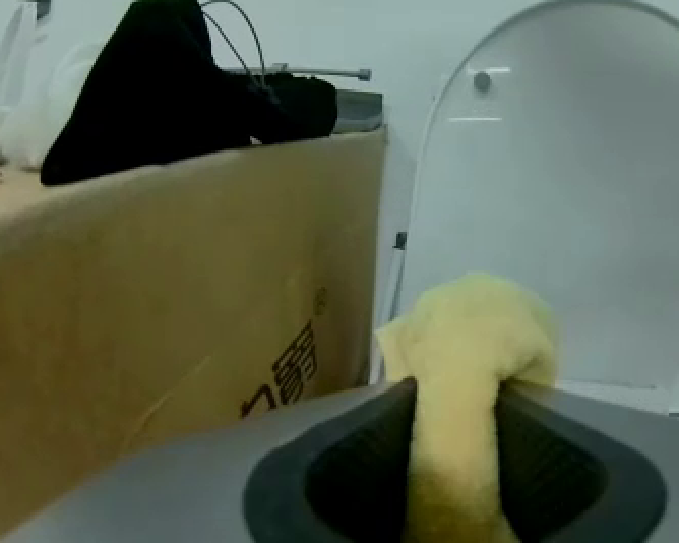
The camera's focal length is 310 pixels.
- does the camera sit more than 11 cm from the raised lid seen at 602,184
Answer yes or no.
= Yes
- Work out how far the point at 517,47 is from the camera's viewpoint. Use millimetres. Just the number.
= 180
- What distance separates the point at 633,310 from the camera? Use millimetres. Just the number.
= 214
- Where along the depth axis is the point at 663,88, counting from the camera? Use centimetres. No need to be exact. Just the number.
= 13
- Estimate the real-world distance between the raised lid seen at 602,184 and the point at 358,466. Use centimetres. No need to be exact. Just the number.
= 28
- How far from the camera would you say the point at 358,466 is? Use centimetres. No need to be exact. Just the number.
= 8
